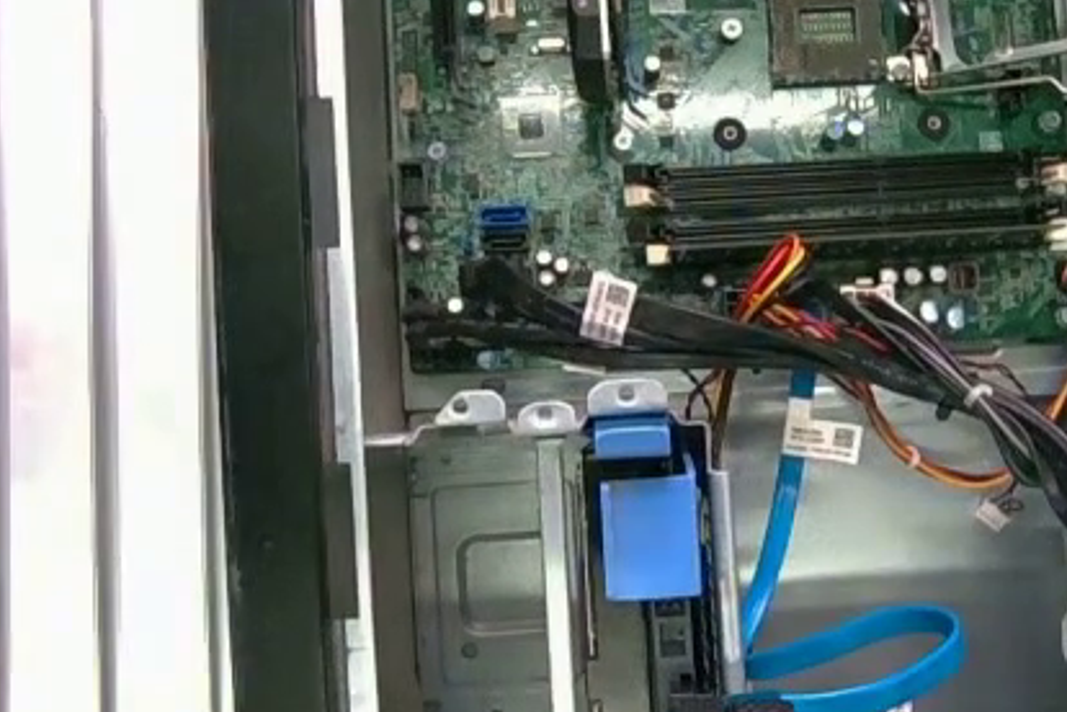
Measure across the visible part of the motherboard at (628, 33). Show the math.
True span ≈ 24.3 cm
Opposite edges: (393, 33), (1060, 33)
Apparent span = 1060 - 393 = 667 px
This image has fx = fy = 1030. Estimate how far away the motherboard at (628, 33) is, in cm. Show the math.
Depth = focal length · true span / apparent span = 1030 · 24.3 / 667 = 37.5 cm
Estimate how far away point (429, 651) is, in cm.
37.0
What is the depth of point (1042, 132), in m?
0.374
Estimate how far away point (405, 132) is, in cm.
36.5
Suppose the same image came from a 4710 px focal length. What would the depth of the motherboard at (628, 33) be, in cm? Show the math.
Depth = focal length · true span / apparent span = 4710 · 24.3 / 667 = 171.6 cm
